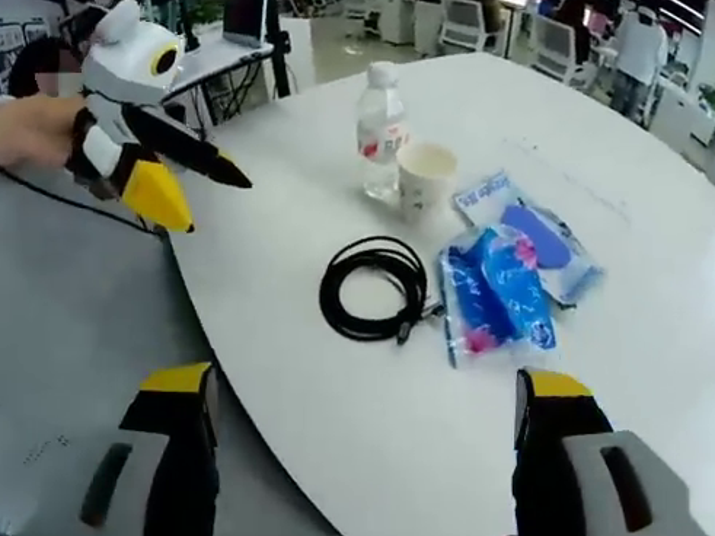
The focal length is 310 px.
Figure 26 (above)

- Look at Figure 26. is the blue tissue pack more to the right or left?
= right
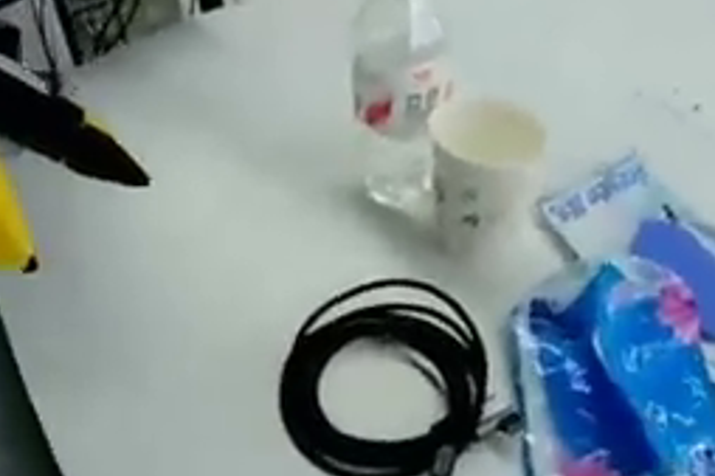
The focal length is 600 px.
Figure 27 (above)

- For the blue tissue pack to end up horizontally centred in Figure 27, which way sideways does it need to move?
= left
